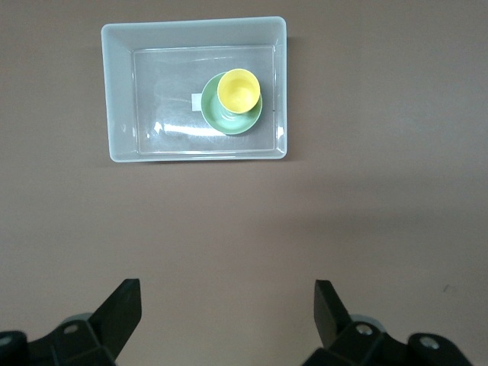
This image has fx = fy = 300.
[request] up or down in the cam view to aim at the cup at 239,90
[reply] Up
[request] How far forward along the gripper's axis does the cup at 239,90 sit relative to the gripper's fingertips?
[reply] 39 cm
